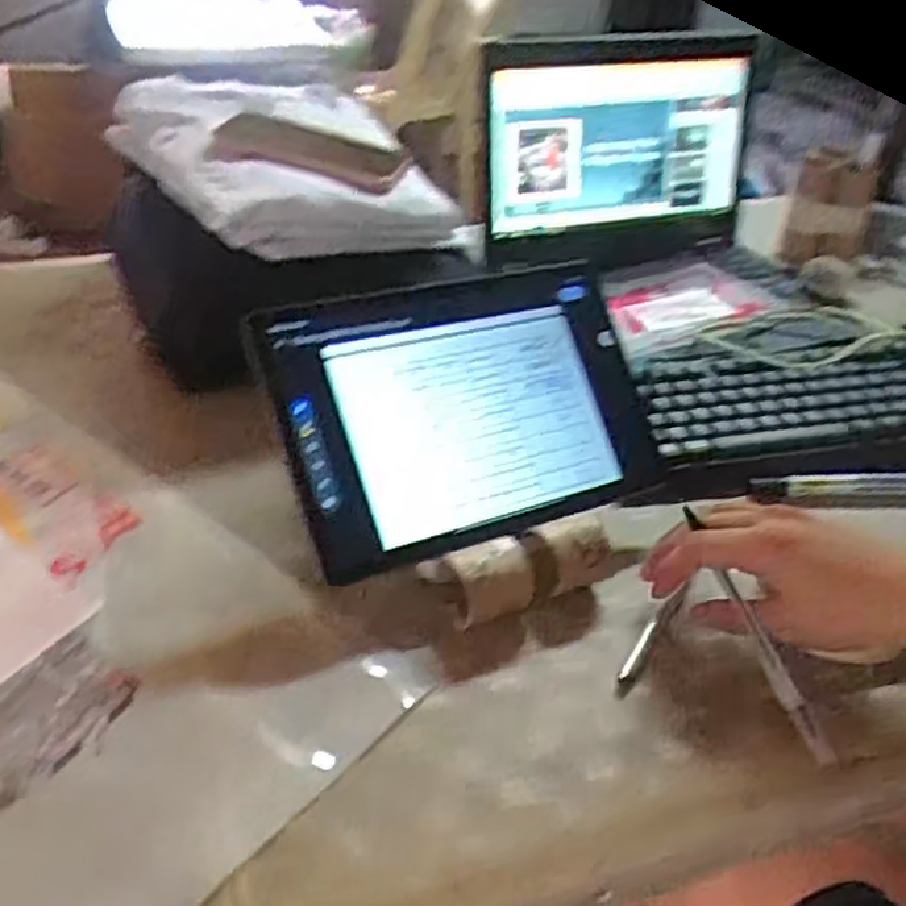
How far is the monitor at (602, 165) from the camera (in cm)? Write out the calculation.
Edges: (482, 139), (745, 139)
Real size ≈ 27.9 cm
Size in pixels = 745 - 482 = 263 px
Focal length ≈ 900 px
Distance from the camera = focal length * real size / size in pixels = 900 * 27.9 / 263 = 95.5 cm
